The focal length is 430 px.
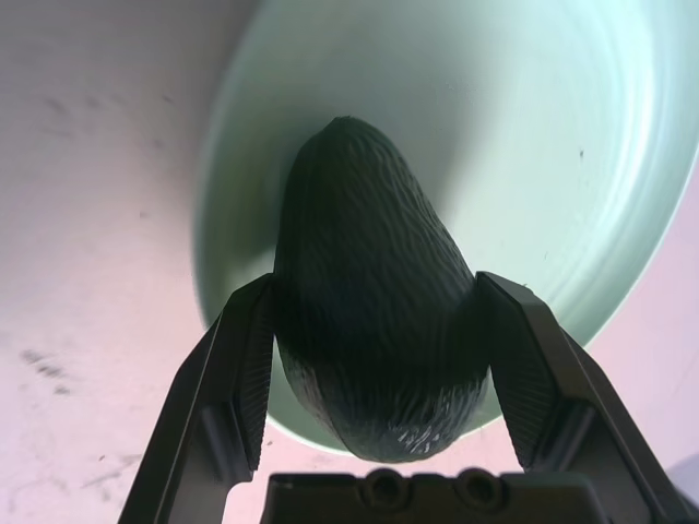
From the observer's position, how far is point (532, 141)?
16.5 centimetres

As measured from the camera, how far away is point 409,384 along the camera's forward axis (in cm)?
10.0

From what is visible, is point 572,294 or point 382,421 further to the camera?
point 572,294

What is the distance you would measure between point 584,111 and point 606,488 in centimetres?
14.4

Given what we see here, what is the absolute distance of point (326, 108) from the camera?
0.13 meters

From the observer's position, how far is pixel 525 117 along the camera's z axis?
0.16 metres

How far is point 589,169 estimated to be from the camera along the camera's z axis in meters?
0.18

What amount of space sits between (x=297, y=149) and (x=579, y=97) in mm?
112

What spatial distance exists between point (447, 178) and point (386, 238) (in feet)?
0.21

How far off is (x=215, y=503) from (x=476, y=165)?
0.14 metres

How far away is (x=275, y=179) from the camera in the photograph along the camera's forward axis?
0.13 m

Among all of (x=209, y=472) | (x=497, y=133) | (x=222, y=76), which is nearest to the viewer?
(x=209, y=472)

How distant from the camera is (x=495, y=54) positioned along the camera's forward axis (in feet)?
0.46

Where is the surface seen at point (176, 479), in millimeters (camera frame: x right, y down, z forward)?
(-26, 34, 66)

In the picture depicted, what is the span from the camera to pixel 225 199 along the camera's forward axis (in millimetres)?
124

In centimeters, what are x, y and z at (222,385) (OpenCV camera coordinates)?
(-2.3, 2.4, 8.1)

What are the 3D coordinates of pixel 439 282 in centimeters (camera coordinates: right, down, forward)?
(2.3, 0.5, 10.5)

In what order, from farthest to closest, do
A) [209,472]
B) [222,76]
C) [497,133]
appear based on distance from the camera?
[497,133] > [222,76] > [209,472]

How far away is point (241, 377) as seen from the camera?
84mm

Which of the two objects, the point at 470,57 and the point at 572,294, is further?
the point at 572,294

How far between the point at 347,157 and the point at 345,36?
3.7 cm

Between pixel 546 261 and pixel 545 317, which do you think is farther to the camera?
pixel 546 261

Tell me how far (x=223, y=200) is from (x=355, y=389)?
6.5 centimetres
